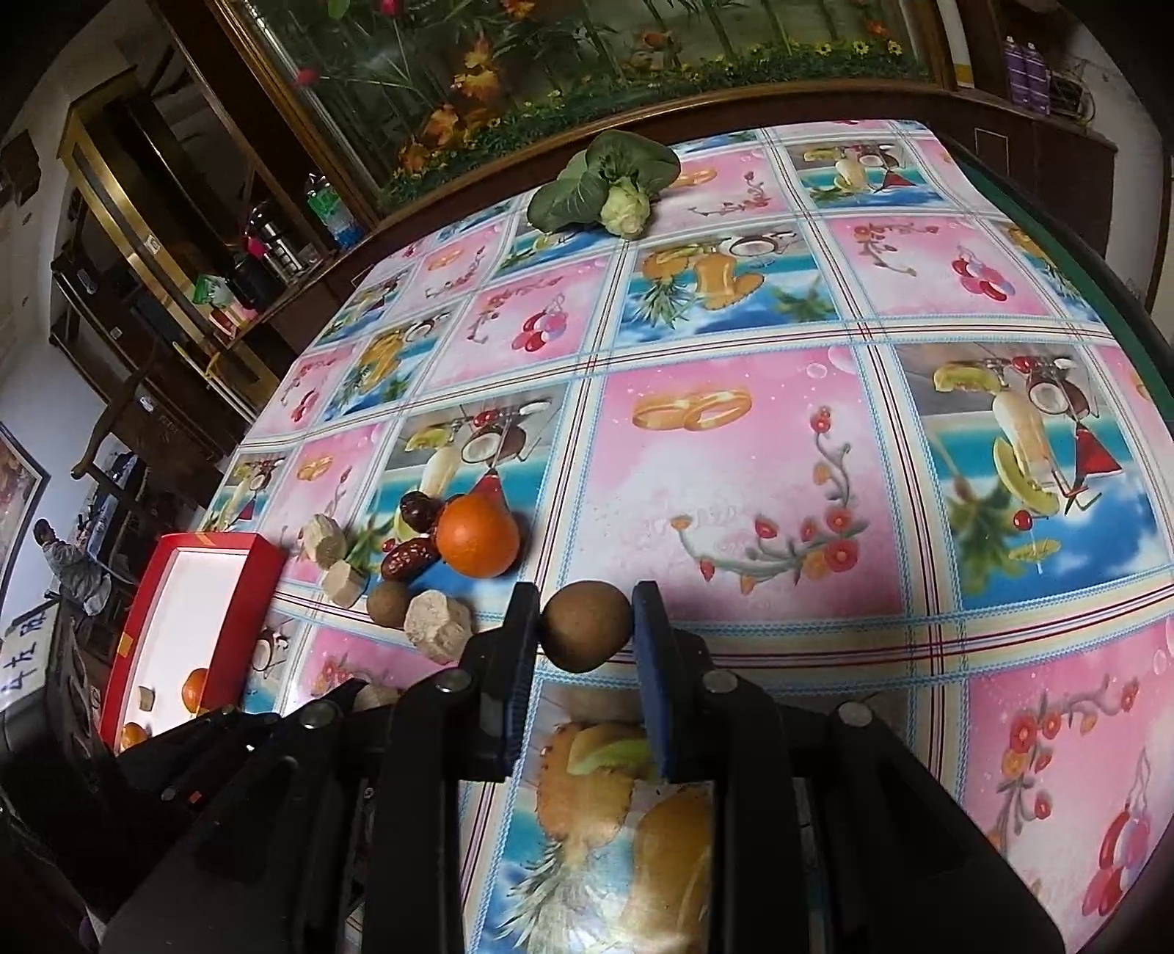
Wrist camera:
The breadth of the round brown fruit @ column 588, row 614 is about 3 cm.
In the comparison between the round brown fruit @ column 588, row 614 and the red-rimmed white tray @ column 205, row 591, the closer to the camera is the round brown fruit.
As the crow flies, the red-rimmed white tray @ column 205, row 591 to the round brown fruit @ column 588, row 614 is 37 cm.
